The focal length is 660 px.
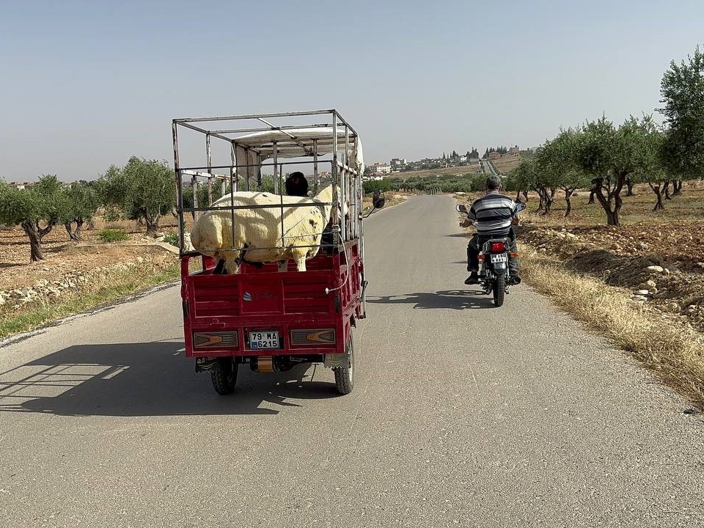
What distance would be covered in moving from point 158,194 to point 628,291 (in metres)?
31.6

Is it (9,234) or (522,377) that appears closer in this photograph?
(522,377)

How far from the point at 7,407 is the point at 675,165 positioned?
638 inches

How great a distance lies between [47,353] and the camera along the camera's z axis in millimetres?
8010

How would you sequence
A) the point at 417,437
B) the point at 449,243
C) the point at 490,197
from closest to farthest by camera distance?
1. the point at 417,437
2. the point at 490,197
3. the point at 449,243

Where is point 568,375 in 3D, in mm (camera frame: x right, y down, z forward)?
(2053, 1055, 6340)

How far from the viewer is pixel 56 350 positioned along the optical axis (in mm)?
8145

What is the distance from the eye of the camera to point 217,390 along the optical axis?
6.03 meters

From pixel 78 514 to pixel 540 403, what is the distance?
11.9 feet

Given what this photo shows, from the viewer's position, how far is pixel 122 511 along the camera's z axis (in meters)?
3.83

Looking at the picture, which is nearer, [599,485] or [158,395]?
[599,485]

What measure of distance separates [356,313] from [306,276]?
1.78 metres

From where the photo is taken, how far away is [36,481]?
4.26 m

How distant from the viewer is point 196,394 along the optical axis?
6127 mm

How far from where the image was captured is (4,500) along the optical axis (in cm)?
401

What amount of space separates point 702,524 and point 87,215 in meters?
40.9

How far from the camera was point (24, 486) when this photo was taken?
4190 mm

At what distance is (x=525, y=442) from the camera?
471 centimetres

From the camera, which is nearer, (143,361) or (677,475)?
(677,475)

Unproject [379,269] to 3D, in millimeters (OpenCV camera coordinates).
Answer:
(627, 127, 15213)

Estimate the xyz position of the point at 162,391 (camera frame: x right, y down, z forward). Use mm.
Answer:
(-1816, 1218, 6225)

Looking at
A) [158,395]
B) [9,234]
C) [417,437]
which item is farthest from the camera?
[9,234]

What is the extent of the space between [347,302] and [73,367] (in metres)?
3.37
